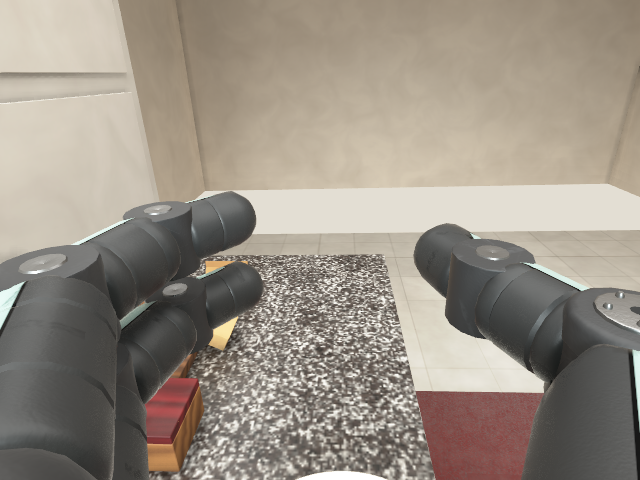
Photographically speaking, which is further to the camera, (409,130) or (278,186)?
(278,186)

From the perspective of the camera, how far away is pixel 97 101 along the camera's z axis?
4.925ft

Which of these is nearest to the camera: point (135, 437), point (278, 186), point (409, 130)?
point (135, 437)

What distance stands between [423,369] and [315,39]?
3879 millimetres

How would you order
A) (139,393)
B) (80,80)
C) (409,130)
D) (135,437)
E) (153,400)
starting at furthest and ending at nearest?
(409,130) → (80,80) → (153,400) → (139,393) → (135,437)

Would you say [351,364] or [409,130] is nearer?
[351,364]

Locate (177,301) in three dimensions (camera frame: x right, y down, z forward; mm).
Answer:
(-49, 21, 132)

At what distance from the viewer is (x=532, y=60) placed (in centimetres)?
437.3

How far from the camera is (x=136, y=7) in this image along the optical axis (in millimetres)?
3510

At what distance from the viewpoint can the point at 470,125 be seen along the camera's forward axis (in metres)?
4.687

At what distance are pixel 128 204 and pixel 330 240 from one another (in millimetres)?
2044

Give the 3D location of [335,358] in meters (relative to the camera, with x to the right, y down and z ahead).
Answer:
(0.028, 0.211, 0.686)

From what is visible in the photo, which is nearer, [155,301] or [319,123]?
[155,301]

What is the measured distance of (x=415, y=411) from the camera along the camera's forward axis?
22.56 inches

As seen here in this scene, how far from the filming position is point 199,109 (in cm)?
478.6

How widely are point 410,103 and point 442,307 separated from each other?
300.7 centimetres

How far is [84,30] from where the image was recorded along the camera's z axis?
1.430m

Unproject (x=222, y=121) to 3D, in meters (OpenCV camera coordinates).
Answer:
(-1.221, -1.484, 4.828)

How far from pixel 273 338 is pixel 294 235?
292.3cm

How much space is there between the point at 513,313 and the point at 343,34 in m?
4.881

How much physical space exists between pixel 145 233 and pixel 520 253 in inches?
4.45

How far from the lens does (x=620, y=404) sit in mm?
63

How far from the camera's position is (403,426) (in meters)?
0.550
